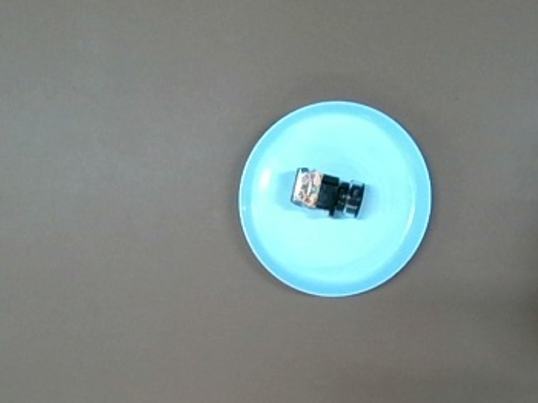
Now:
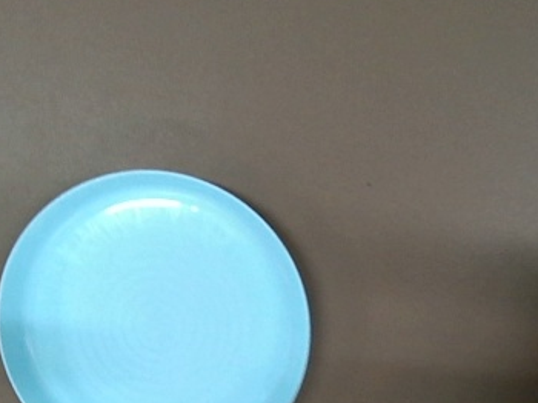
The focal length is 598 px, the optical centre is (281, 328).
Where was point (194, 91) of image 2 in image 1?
[347, 55]
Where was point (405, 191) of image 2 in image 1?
[479, 101]
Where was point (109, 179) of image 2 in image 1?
[303, 111]
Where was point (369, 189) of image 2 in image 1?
[457, 102]
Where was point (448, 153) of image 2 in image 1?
[503, 74]
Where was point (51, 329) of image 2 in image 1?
[269, 211]
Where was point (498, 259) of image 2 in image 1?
out of view
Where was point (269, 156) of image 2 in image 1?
[395, 88]
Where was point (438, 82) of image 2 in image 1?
[494, 31]
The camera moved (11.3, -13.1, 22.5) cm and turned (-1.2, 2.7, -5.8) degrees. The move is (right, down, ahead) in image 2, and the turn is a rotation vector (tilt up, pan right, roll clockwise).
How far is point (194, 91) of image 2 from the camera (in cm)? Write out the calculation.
In image 1: (347, 55)
Lens distortion: small
Corrected for the turn = (347, 55) rotated by (1.2, -2.7, 5.8) degrees = (347, 48)
Disparity in x = 347 − 194 = 153 px
Pixels from centre = 347 − 281 = 66 px
Depth = (focal length × move right − pixels from centre × move ahead) ÷ disparity = (598 × 11.3 − 66 × 22.5) ÷ 153 = (6757.4 − 1485) ÷ 153 = 5272.4 ÷ 153 = 34.5 cm
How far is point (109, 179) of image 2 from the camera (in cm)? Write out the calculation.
In image 1: (303, 111)
Lens distortion: small
Corrected for the turn = (303, 111) rotated by (1.2, -2.7, 5.8) degrees = (298, 99)
Disparity in x = 298 − 109 = 189 px
Pixels from centre = 298 − 281 = 17 px
Depth = (focal length × move right − pixels from centre × move ahead) ÷ disparity = (598 × 11.3 − 17 × 22.5) ÷ 189 = (6757.4 − 382.5) ÷ 189 = 6374.9 ÷ 189 = 33.7 cm
